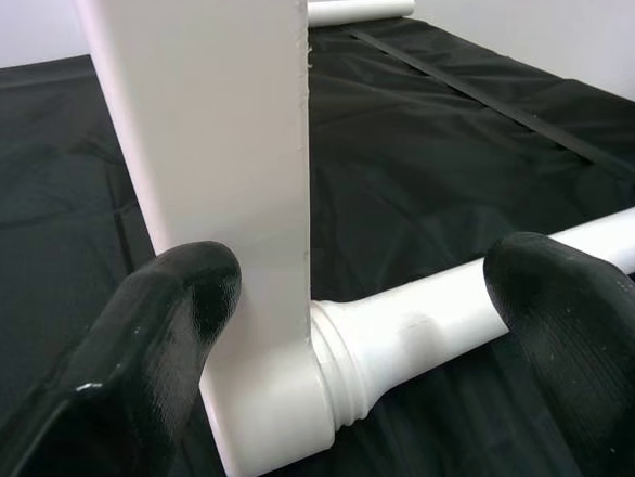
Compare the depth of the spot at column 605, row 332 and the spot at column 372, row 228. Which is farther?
spot at column 372, row 228
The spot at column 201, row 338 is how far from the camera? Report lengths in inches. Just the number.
3.2
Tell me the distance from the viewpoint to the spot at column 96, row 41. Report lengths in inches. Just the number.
3.0
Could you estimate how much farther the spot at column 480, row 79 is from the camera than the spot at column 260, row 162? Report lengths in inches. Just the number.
12.8
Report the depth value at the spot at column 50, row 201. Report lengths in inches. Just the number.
11.3
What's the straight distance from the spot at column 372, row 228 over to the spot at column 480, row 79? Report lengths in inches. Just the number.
10.2
